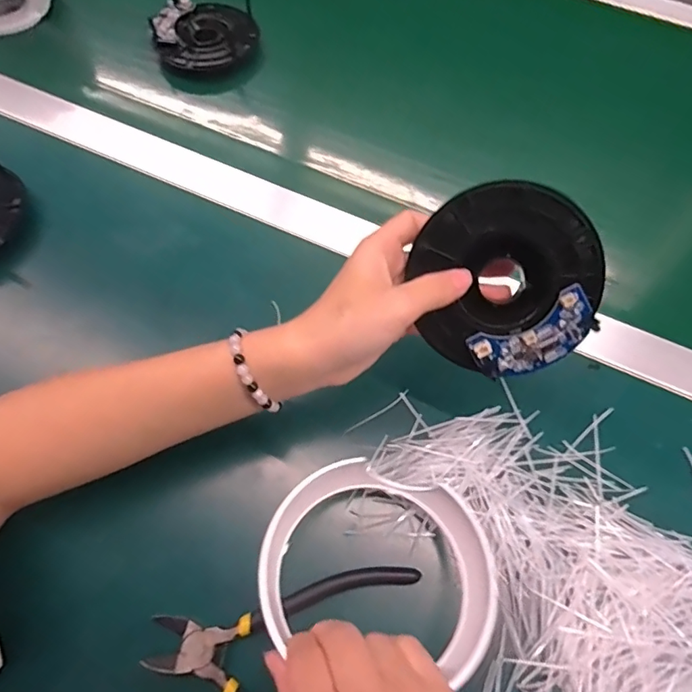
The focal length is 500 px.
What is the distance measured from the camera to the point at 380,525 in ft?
1.022

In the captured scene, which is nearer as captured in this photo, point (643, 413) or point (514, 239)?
point (514, 239)

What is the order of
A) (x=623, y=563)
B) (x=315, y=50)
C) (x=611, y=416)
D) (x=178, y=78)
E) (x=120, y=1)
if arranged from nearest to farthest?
(x=623, y=563), (x=611, y=416), (x=178, y=78), (x=120, y=1), (x=315, y=50)

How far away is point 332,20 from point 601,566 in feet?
4.086

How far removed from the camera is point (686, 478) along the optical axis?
1.082 feet

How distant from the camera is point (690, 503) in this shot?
323 millimetres

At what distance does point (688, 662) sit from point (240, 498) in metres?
0.279

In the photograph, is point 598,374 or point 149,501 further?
point 598,374

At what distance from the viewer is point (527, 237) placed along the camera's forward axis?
0.874ft

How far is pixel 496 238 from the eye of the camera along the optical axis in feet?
0.883

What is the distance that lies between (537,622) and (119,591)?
24.3 centimetres

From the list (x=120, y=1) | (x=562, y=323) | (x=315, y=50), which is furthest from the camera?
(x=315, y=50)

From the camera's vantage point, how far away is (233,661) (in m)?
0.275

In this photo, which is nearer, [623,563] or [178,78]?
[623,563]

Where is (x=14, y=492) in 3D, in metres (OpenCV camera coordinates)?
(-0.177, 0.079, 0.268)

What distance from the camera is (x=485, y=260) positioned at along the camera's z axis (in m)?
0.274

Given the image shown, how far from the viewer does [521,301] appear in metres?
0.277

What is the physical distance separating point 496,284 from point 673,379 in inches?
6.97

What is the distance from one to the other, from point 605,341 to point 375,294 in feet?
0.733

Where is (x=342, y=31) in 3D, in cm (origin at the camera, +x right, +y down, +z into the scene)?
(-0.7, -74.3, 118.2)

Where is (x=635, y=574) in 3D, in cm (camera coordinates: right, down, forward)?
(17.2, 13.6, 29.8)

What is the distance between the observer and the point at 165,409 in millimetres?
269

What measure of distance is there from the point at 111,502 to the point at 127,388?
0.089 m
